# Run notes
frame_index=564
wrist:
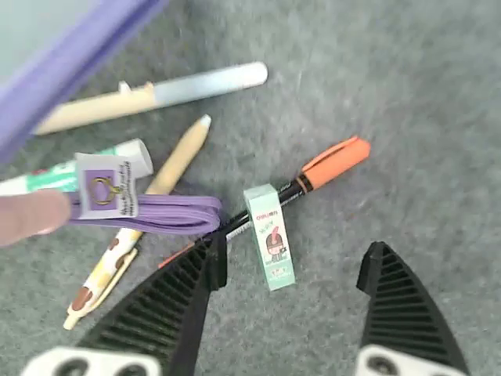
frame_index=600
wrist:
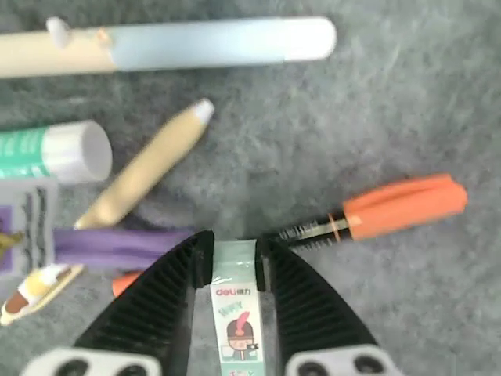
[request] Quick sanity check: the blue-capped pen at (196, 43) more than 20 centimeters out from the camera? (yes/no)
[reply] no
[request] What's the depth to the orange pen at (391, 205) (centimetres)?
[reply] 12.8 centimeters
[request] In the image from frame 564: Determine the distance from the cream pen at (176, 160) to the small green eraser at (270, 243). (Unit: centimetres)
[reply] 7.0 centimeters
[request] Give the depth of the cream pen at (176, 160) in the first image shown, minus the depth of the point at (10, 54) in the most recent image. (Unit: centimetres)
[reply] 9.1 centimeters
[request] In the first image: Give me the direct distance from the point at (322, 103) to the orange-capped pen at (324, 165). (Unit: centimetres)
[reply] 3.8 centimeters
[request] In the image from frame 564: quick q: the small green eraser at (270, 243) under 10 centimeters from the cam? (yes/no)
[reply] no
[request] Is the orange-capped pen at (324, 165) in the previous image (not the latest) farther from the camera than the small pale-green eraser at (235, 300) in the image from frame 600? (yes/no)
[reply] yes
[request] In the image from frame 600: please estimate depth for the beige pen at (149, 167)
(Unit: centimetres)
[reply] 12.5 centimeters
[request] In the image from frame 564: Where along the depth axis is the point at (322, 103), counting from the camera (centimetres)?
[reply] 21.4 centimeters
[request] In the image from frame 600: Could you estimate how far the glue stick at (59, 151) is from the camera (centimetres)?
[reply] 11.2 centimeters
